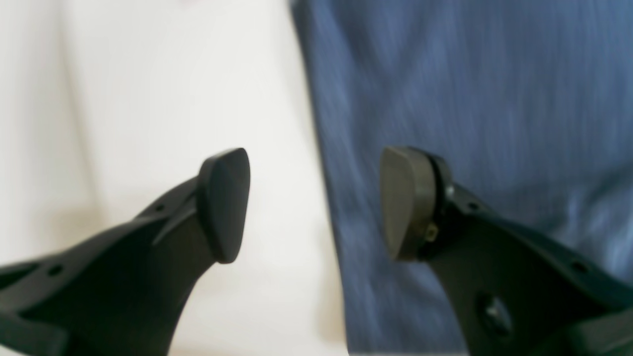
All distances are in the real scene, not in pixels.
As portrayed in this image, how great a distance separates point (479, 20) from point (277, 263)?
256mm

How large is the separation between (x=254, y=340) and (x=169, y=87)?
0.862 ft

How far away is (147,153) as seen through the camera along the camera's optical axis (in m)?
0.28

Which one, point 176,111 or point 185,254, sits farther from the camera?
point 176,111

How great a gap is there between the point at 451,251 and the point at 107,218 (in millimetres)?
355

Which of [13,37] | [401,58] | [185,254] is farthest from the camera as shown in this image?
[13,37]

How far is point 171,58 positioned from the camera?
0.850 feet

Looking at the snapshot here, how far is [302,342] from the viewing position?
24.8 centimetres

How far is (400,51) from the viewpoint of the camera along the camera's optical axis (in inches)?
8.21

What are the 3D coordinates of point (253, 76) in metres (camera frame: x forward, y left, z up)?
(0.238, 0.061, 0.093)

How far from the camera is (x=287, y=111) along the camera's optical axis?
23.6 centimetres

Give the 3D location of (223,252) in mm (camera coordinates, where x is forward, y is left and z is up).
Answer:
(91, 33, -24)

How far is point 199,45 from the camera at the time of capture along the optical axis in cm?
24.9

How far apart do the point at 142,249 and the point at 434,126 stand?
0.661 feet

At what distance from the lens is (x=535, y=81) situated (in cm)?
18.7

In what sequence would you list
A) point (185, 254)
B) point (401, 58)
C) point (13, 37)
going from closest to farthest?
1. point (185, 254)
2. point (401, 58)
3. point (13, 37)

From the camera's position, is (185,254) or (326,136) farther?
(326,136)

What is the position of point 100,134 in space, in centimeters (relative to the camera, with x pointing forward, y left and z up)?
(29.3, 24.4, 5.1)

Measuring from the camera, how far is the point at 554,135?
0.19 metres

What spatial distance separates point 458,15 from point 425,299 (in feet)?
0.72

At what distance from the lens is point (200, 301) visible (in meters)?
0.28

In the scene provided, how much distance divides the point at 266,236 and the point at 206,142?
10.5cm
